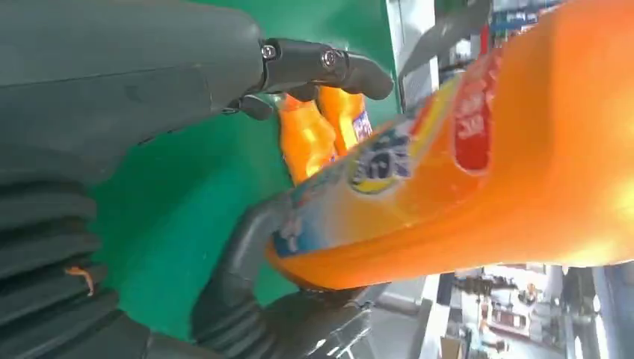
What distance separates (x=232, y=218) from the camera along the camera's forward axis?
394 mm

